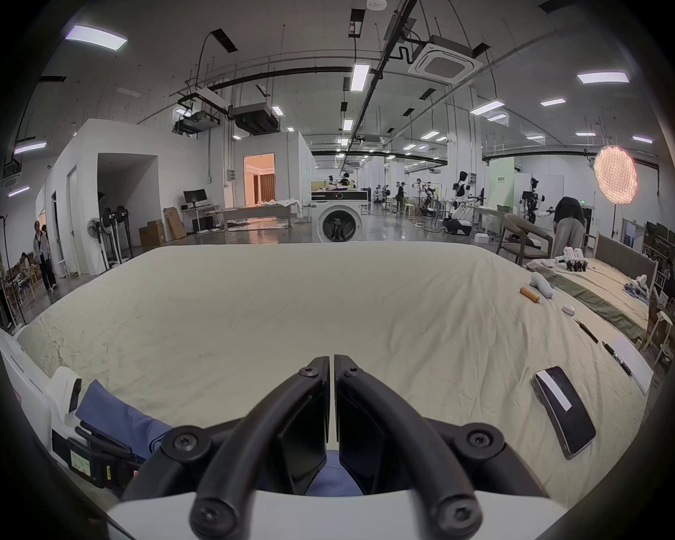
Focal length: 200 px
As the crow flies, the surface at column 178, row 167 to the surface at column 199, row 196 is 1109 millimeters.
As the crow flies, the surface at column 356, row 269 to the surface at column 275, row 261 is 303 millimeters.
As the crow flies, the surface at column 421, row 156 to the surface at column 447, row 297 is 8379 millimeters.
